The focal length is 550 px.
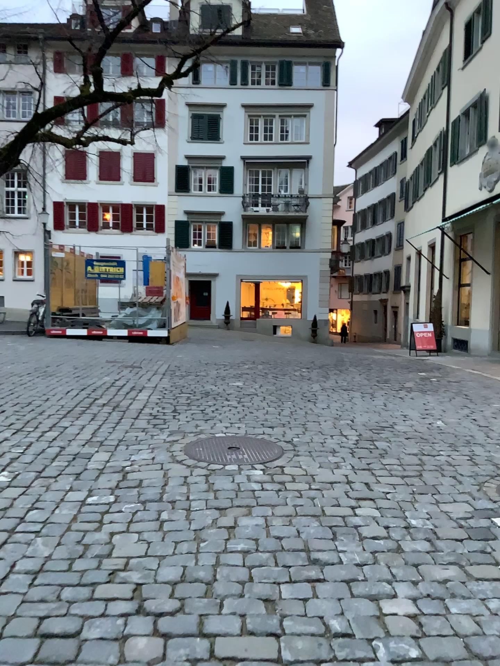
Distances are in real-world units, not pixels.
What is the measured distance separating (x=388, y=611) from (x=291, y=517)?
2.93ft

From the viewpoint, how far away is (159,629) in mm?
2076

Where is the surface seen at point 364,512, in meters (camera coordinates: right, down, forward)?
(0.66, 1.06, 3.15)

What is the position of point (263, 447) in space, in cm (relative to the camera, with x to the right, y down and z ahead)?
(11, 96, 435)

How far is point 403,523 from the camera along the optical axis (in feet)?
9.94

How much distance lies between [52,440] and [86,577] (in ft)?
7.02

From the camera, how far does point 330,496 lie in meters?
3.37

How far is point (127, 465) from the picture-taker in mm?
3861

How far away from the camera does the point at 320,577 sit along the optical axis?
8.06 ft

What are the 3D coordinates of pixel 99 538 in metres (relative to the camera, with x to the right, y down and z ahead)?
(-0.75, 1.07, 2.79)

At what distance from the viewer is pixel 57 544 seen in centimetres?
273

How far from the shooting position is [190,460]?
402 cm

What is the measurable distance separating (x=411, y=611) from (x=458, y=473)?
1.80 m

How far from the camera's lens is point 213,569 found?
251 centimetres

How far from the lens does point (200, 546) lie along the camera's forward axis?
2723 millimetres
